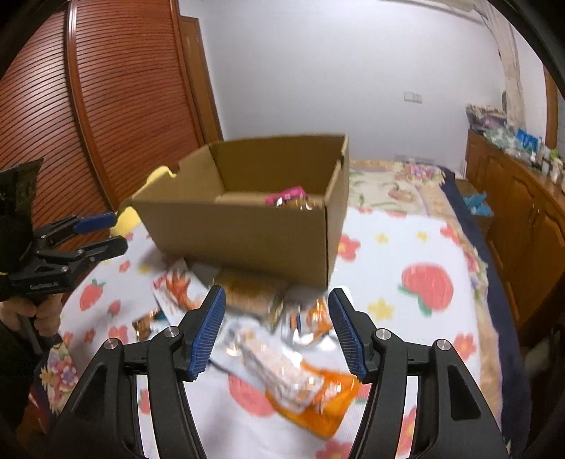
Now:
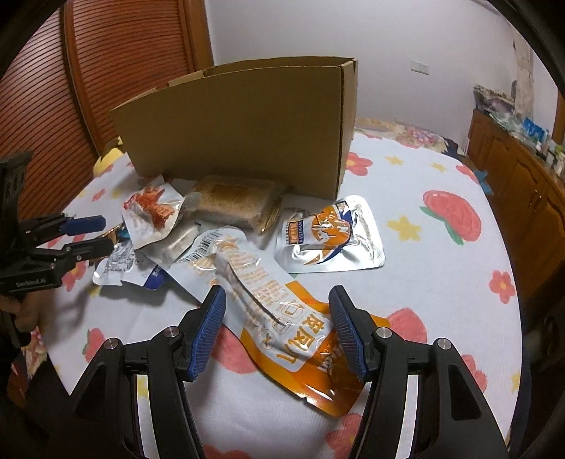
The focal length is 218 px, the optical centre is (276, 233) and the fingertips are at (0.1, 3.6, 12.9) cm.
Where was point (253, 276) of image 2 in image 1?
[269, 357]
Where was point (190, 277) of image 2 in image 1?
[225, 360]
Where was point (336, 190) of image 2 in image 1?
[326, 284]
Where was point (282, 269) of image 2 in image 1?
[287, 349]
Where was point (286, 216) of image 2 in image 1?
[288, 309]
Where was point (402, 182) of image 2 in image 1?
[385, 262]
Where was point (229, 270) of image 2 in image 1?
[251, 355]
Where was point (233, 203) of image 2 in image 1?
[248, 299]
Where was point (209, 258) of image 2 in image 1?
[236, 345]
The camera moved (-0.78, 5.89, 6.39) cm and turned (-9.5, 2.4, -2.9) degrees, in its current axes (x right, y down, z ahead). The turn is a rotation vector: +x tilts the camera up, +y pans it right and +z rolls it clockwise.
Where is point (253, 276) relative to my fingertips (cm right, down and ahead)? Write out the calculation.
In image 1: (269, 357)
Lens distortion: too large to triangulate
Depth by eye ≈ 13.3 cm
Right of the camera = (x − centre x) × depth / focal length = (253 − 276) × 13.3 / 218 = -1.4 cm
Down from the camera = (y − centre y) × depth / focal length = (276 − 233) × 13.3 / 218 = 2.6 cm
Offset = (right, down, depth) − fingertips = (-1.4, 2.6, 13.3) − (0.1, 3.6, 12.9) = (-1.5, -1.0, 0.4) cm
Would the fingertips close on that exact spot? maybe
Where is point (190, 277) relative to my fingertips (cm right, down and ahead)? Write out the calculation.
In image 1: (225, 360)
Lens distortion: too large to triangulate
Depth by eye ≈ 14.3 cm
Right of the camera ≈ -6.1 cm
Down from the camera ≈ 3.1 cm
Offset = (right, down, depth) − fingertips = (-6.1, 3.1, 14.3) − (0.1, 3.6, 12.9) = (-6.2, -0.5, 1.4) cm
Would the fingertips close on that exact spot? no
